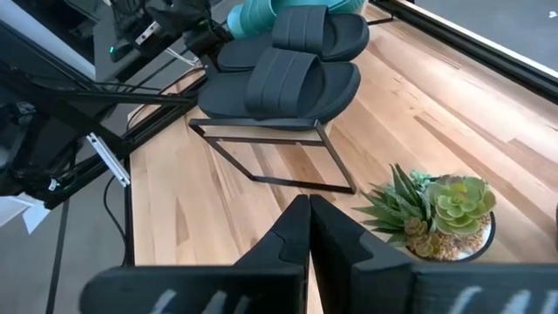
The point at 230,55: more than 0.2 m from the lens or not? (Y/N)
Y.
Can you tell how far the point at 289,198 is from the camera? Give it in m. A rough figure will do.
0.49 m.
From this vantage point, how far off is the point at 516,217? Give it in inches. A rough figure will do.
13 in.
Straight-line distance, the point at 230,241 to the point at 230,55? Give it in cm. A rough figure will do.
31 cm.
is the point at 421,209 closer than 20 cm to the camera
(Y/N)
N.
